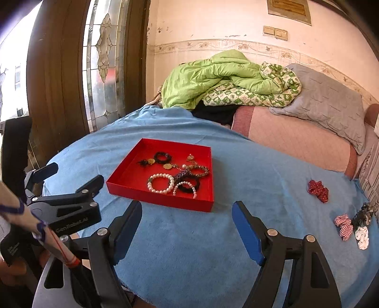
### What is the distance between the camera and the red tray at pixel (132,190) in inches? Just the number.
11.2

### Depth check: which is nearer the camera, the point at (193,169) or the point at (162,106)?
point at (193,169)

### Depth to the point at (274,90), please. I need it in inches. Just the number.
21.4

